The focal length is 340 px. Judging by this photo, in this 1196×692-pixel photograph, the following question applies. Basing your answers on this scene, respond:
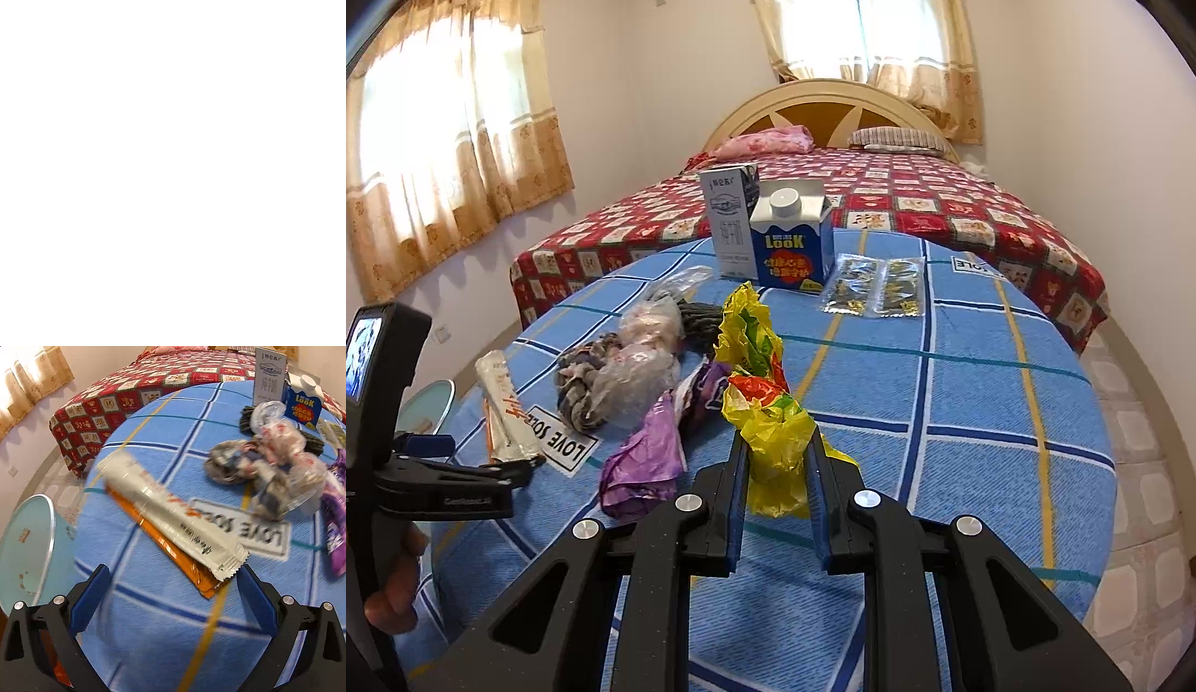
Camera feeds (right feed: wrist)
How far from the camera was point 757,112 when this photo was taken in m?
2.131

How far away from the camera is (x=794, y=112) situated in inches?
81.47

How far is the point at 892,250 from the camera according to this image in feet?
1.254

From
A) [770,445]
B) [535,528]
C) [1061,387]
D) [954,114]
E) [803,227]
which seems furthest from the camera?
[954,114]

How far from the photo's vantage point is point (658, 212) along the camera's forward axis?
86.7cm

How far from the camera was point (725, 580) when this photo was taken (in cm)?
12.6

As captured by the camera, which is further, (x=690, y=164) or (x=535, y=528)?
(x=690, y=164)

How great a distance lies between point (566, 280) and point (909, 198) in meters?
0.941

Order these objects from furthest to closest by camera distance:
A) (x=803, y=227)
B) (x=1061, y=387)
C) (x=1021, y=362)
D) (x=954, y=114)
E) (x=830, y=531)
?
(x=954, y=114), (x=803, y=227), (x=1021, y=362), (x=1061, y=387), (x=830, y=531)

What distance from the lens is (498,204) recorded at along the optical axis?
127.6 centimetres

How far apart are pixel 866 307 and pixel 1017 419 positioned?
16.7 centimetres

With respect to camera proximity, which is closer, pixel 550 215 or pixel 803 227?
pixel 803 227

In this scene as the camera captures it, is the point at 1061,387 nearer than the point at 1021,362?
Yes

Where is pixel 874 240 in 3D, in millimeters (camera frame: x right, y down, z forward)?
(134, -137, 412)

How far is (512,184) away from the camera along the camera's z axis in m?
1.362

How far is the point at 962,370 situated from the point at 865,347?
78mm

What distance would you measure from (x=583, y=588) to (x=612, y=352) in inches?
9.08

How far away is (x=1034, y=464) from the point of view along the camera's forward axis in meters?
0.138

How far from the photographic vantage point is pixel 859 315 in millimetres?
291

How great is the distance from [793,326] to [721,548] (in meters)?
0.237

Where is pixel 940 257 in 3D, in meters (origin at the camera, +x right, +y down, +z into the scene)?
(0.195, -0.103, 0.348)

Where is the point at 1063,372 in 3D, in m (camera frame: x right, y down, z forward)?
(0.222, 0.019, 0.186)

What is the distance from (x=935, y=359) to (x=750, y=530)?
0.571 ft
